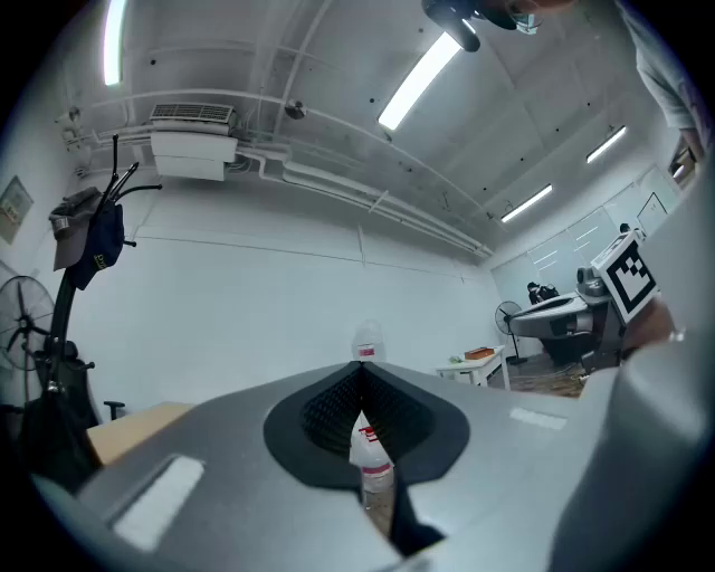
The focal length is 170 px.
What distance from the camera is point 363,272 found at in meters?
1.985

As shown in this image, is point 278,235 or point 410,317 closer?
point 278,235

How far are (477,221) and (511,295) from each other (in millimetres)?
2138

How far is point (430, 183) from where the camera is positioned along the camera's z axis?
8.982 feet

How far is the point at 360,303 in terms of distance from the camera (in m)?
1.794

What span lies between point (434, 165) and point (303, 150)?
207.4 cm

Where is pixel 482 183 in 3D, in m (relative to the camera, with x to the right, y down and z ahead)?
(2.455, -1.990, 2.660)

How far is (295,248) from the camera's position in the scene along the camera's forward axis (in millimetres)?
1653

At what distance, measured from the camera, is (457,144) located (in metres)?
1.954

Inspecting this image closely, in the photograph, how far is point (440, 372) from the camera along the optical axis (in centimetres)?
164.2

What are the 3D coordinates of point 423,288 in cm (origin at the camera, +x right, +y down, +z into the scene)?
(96.8, 9.2, 244.6)

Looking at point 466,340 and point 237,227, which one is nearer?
point 237,227

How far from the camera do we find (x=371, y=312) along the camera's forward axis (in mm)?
1820

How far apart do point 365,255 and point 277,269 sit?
107.2cm

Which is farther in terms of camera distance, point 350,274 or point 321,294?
point 350,274

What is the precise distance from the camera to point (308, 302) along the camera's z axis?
1.520m

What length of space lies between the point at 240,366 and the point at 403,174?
3.316 m
